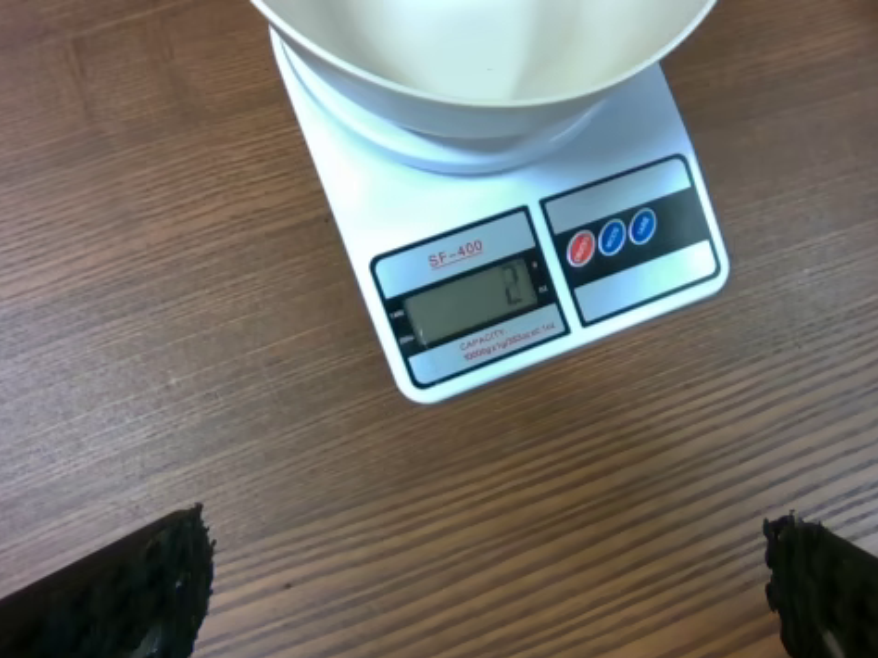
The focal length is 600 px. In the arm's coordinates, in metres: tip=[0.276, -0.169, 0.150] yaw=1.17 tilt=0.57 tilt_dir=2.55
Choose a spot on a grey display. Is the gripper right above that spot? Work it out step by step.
Grey display: pixel (488, 295)
Where the gripper would land: (453, 453)
Error right in the image ≈ 0.012 m
Error up in the image ≈ 0.065 m
Image right, in the arm's axes = (cos(yaw), sin(yaw)) = (cos(1.17), sin(1.17)) = (0.390, 0.921)
Image up, in the arm's axes = (-sin(yaw), cos(yaw)) = (-0.921, 0.390)
Move = error right * image right + error up * image up = 0.012 * (0.390, 0.921) + 0.065 * (-0.921, 0.390) = (-0.055, 0.036) m
Target = tip + move = (0.276, -0.169) + (-0.055, 0.036) = (0.221, -0.133) m
Length of the move = sqrt((-0.055)^2 + 0.036^2) = 0.066 m
Lined up (within 0.02 m)? 0.066 >= 0.02, so no
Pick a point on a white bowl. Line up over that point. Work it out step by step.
White bowl: pixel (467, 67)
Where the gripper would land: (453, 453)
Error right in the image ≈ 0.000 m
Error up in the image ≈ 0.153 m
Image right, in the arm's axes = (cos(yaw), sin(yaw)) = (cos(1.17), sin(1.17)) = (0.390, 0.921)
Image up, in the arm's axes = (-sin(yaw), cos(yaw)) = (-0.921, 0.390)
Move = error right * image right + error up * image up = 0.000 * (0.390, 0.921) + 0.153 * (-0.921, 0.390) = (-0.141, 0.060) m
Target = tip + move = (0.276, -0.169) + (-0.141, 0.060) = (0.135, -0.109) m
Length of the move = sqrt((-0.141)^2 + 0.060^2) = 0.153 m
Lined up to begin with (within 0.02 m)? 0.153 >= 0.02, so no
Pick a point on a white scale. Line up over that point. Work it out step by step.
White scale: pixel (515, 260)
Where the gripper would land: (453, 453)
Error right in the image ≈ 0.022 m
Error up in the image ≈ 0.079 m
Image right, in the arm's axes = (cos(yaw), sin(yaw)) = (cos(1.17), sin(1.17)) = (0.390, 0.921)
Image up, in the arm's axes = (-sin(yaw), cos(yaw)) = (-0.921, 0.390)
Move = error right * image right + error up * image up = 0.022 * (0.390, 0.921) + 0.079 * (-0.921, 0.390) = (-0.064, 0.051) m
Target = tip + move = (0.276, -0.169) + (-0.064, 0.051) = (0.212, -0.118) m
Length of the move = sqrt((-0.064)^2 + 0.051^2) = 0.082 m
Lined up to begin with (within 0.02 m)? 0.082 >= 0.02, so no
